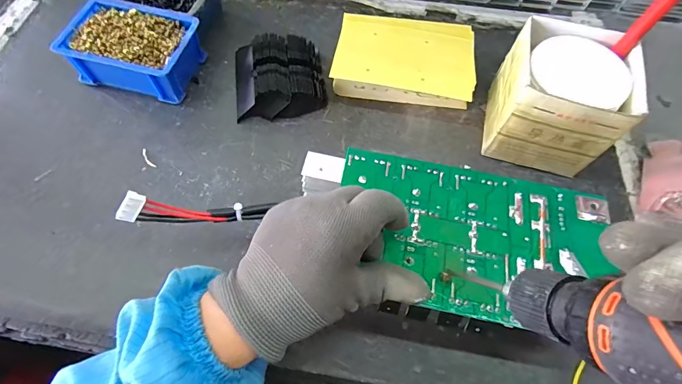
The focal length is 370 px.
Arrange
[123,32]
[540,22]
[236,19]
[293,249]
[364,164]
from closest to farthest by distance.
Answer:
[293,249], [364,164], [540,22], [123,32], [236,19]

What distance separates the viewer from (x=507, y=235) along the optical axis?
0.996 feet

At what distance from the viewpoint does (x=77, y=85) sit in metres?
0.462

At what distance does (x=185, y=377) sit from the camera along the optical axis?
199mm

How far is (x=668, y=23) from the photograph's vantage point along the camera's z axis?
589 mm

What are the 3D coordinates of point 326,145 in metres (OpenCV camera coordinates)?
(-0.018, -0.057, 0.445)

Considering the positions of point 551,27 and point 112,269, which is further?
point 551,27

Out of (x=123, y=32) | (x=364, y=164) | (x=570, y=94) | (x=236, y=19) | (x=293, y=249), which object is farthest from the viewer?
(x=236, y=19)

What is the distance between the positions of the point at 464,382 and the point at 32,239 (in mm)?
442

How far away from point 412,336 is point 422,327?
13 millimetres

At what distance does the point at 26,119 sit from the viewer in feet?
1.437

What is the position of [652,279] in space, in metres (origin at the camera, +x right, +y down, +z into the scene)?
(0.095, 0.027, 0.116)

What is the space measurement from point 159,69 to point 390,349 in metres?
0.390

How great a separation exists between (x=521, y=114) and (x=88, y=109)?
1.651ft

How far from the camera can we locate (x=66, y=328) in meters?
0.328

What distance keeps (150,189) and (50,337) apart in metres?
0.164

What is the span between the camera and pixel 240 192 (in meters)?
0.408

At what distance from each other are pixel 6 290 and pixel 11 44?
0.378m

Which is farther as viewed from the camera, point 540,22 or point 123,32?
point 123,32

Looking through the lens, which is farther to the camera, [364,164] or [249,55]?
[249,55]

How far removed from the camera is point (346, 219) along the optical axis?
231 mm

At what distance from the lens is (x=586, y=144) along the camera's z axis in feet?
1.262

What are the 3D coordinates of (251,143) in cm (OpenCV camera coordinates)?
(-10.8, -5.9, 43.6)
